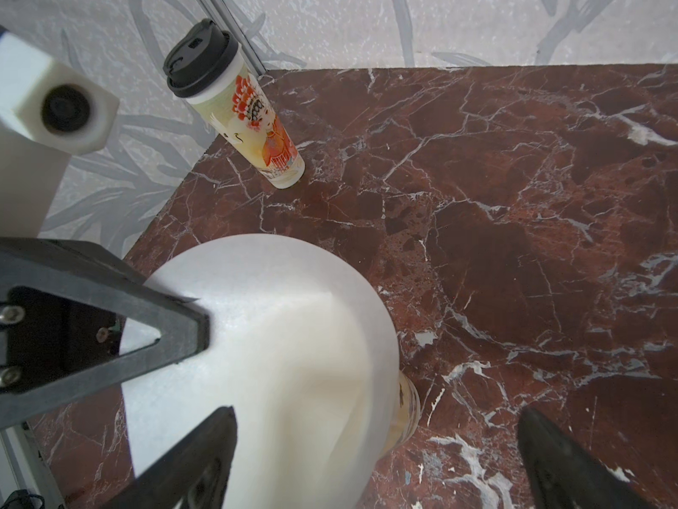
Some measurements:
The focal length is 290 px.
1. What planar move lines the claw up with the black lid at (195, 62), no forward motion? Reply in plain English.
It needs 0.186m left and 0.123m up.
2. Along the approach direction, how far is the black lid at (195, 62) past the fingertips? Reply in plain English.
I'd say 0.281m.
